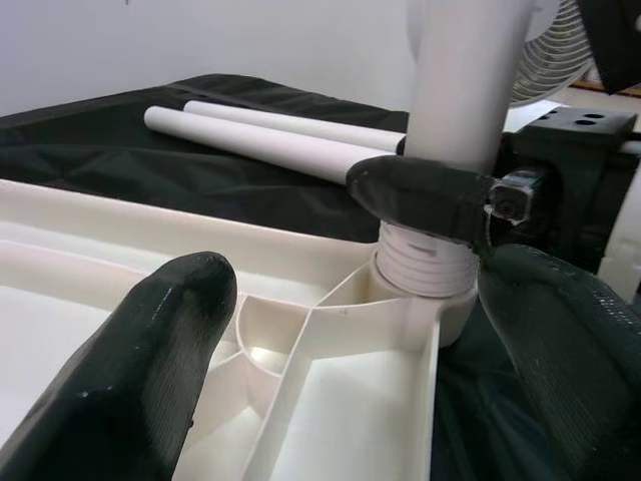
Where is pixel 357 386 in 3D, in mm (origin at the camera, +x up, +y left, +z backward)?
(-62, -13, -167)

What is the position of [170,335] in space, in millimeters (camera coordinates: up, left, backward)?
(-16, 25, -65)

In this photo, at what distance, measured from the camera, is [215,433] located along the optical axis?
0.474 feet

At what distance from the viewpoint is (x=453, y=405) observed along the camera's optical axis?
6.80 inches

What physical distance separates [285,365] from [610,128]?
13.8 centimetres

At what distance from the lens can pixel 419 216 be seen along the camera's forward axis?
130mm

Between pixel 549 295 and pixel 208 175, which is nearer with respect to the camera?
pixel 549 295

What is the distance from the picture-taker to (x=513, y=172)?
0.129 m

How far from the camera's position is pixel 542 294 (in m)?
0.074

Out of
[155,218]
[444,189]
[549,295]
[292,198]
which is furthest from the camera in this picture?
[292,198]

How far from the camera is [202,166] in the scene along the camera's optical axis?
0.352 meters

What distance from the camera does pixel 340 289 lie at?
17.9cm

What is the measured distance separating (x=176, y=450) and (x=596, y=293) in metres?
0.078

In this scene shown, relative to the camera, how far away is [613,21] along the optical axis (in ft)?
0.354

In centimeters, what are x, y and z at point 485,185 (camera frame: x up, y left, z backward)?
(1.5, -4.8, -12.1)

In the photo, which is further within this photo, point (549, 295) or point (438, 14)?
point (438, 14)

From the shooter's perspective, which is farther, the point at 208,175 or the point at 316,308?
the point at 208,175

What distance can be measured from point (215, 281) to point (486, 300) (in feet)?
0.206

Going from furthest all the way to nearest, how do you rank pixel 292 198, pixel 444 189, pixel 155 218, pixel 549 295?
pixel 292 198 > pixel 155 218 > pixel 444 189 > pixel 549 295

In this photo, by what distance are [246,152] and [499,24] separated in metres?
0.280

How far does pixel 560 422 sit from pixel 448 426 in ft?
0.357

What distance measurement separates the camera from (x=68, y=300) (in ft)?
0.639

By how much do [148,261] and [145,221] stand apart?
0.024 m
